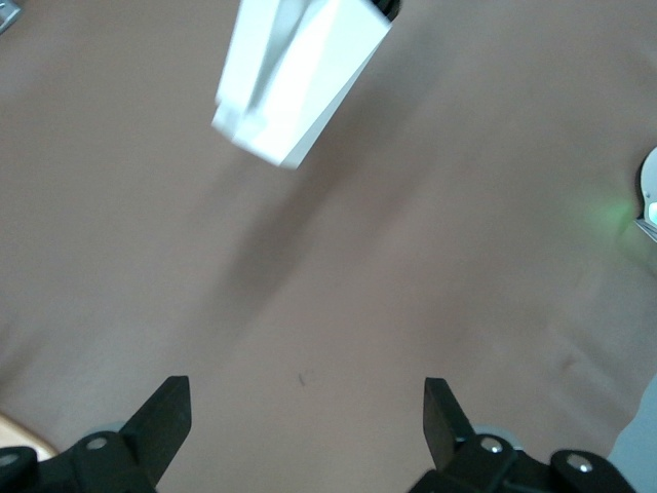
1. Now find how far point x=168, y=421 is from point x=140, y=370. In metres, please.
0.488 metres
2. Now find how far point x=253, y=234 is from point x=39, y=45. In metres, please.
0.373 metres
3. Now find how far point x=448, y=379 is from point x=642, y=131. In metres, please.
0.520 metres
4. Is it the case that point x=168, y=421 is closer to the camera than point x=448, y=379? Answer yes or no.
Yes
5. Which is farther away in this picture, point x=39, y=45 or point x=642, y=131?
Point x=642, y=131
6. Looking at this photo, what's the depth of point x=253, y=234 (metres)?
0.570 metres
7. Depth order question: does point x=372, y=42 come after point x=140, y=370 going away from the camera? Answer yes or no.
No
